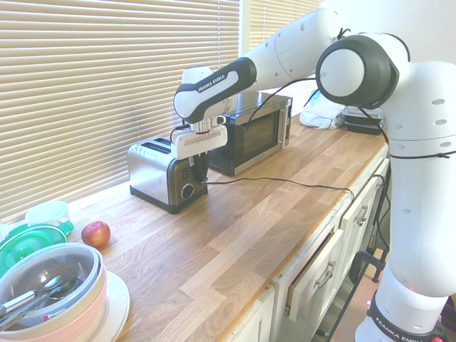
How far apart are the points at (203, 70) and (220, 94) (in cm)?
19.3
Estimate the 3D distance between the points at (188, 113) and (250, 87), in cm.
17.5
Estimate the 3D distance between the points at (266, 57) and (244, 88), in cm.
7.5
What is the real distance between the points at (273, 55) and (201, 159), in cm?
43.6
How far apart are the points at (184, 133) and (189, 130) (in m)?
0.026
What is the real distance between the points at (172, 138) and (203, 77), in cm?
19.2
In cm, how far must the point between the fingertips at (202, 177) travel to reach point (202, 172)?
2.5
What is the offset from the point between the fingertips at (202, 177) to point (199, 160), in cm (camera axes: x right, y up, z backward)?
-0.7, 5.3, 4.6
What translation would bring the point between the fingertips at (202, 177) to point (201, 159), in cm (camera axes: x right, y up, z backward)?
-0.1, 5.7, 4.2
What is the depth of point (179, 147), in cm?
83.8
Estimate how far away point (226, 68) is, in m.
0.605
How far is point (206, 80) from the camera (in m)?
0.644
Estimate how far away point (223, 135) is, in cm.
93.9
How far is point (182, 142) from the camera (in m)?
0.839
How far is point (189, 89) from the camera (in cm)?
68.0
